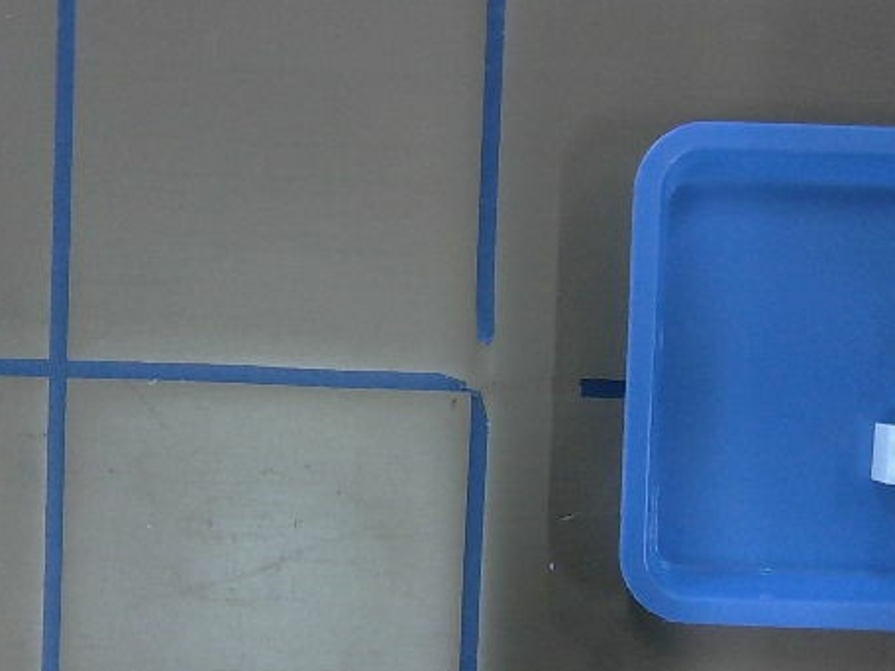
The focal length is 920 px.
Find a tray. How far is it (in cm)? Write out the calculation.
Position in the image: (760, 309)
Edge pixels: (844, 627), (861, 127)
Size in the image = sqrt((861 - 844)**2 + (627 - 127)**2) = 500 px
Real size ~ 25.4 cm
Distance from the camera = focal length * real size / size in the image = 920 * 25.4 / 500 = 46.7 cm
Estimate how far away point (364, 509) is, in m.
0.52
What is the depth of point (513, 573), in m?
0.52
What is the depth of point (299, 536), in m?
0.52
